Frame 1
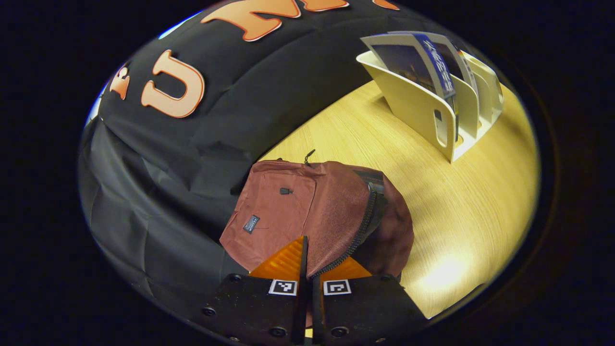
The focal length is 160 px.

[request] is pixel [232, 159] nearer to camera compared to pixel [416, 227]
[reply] No.
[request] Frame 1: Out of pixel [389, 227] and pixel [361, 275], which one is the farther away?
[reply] Pixel [389, 227].
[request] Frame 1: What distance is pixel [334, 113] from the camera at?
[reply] Approx. 49.7cm.
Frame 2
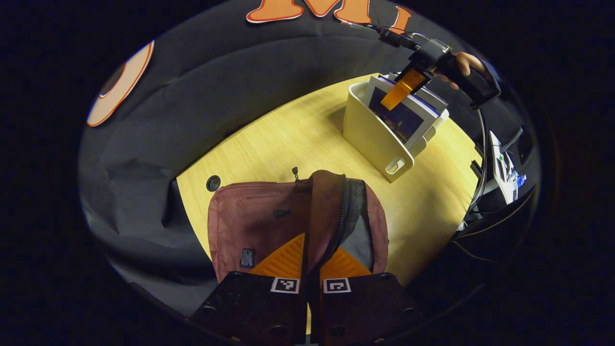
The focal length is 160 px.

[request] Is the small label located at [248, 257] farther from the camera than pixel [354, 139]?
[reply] No.
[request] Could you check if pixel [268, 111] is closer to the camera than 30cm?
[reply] No.
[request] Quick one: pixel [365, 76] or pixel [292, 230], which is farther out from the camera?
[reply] Pixel [365, 76].
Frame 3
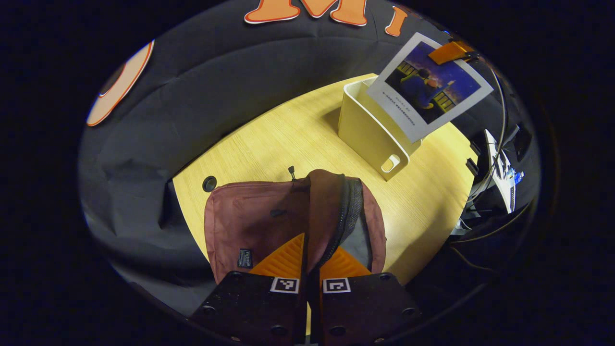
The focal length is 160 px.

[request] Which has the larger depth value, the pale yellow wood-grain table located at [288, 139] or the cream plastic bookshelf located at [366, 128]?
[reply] The pale yellow wood-grain table.
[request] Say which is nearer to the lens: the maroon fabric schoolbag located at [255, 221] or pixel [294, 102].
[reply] The maroon fabric schoolbag located at [255, 221].
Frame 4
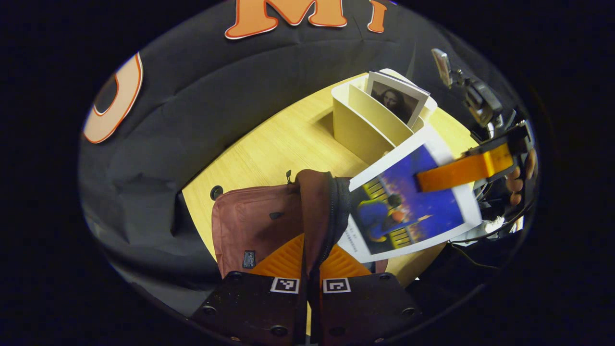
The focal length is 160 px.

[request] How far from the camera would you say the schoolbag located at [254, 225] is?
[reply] Approx. 31.8cm.
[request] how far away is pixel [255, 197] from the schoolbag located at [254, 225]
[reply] Approx. 7.6cm.
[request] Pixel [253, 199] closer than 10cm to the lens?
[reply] No.
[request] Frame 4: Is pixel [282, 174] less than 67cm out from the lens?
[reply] Yes.
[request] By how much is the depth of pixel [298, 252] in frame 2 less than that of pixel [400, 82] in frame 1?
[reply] 6.0cm.
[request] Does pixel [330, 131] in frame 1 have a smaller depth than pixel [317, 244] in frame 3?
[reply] No.
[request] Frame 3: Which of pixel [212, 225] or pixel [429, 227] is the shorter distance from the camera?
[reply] Pixel [212, 225].
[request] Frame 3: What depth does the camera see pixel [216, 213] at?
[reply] Approx. 28.4cm.
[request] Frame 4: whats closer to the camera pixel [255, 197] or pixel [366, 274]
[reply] Pixel [366, 274].
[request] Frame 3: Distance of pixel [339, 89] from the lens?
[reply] Approx. 54.7cm.
